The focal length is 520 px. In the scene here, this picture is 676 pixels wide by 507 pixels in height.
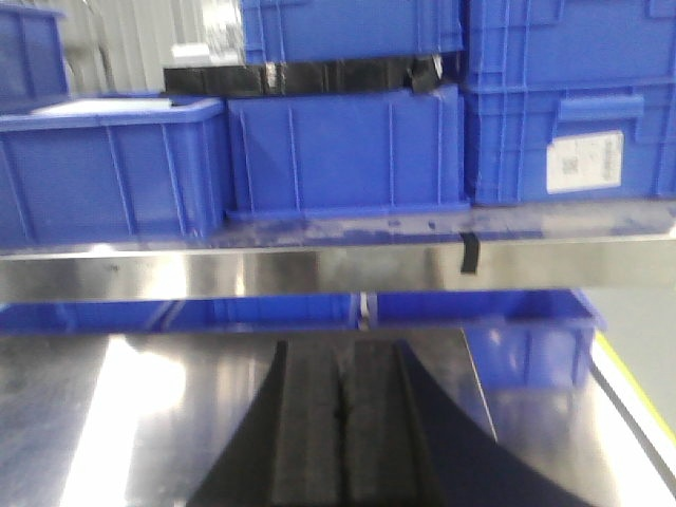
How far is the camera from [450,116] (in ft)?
2.39

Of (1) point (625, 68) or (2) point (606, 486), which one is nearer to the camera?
(1) point (625, 68)

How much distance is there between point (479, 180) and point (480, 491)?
28.87 inches

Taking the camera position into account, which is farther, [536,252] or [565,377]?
[565,377]

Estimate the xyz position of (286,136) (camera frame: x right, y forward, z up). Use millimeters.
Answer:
(-73, 731, 140)

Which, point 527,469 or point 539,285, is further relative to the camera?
point 539,285

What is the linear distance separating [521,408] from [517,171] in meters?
0.57

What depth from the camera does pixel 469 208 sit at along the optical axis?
744mm

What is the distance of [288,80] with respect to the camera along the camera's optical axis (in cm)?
70.9

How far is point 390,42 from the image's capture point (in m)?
0.70

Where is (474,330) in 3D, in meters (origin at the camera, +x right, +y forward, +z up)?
(0.280, 1.080, -0.193)

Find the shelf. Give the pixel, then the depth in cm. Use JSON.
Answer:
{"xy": [317, 269], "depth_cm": 58.7}

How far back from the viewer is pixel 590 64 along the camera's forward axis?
0.67 meters

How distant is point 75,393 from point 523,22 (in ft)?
2.18

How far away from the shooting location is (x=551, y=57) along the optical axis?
2.207 ft

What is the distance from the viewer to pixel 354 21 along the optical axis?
69.7 centimetres

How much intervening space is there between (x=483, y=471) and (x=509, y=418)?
108.4cm

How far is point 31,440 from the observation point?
0.46 meters
